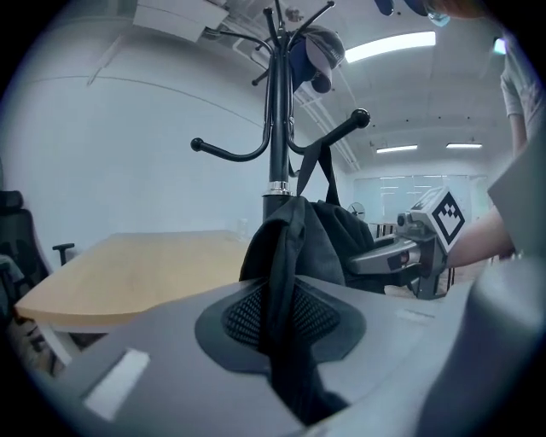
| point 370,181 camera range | 405 cm |
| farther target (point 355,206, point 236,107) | point 355,206 |
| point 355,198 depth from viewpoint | 439 cm |
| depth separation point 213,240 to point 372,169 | 318 cm |
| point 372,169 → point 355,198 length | 129 cm |
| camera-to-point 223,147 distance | 124 cm |
